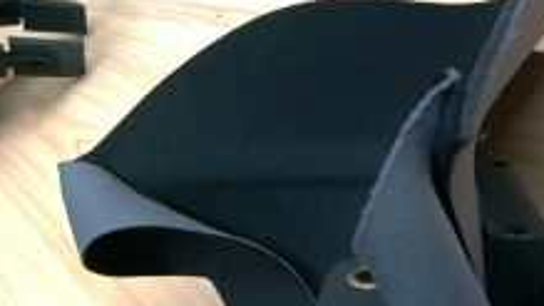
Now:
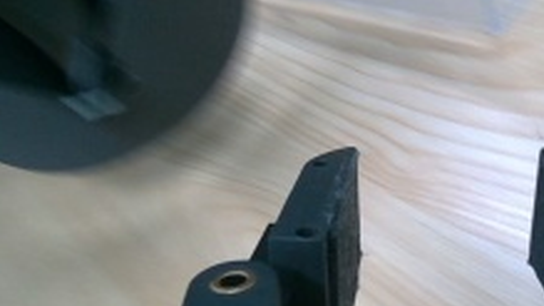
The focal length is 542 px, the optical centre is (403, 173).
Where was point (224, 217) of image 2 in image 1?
hidden
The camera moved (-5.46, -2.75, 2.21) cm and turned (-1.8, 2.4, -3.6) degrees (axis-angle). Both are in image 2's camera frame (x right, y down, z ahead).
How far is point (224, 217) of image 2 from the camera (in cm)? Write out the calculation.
Match in image 1: hidden, so can't triangulate
Estimated depth ≈ 22.9 cm
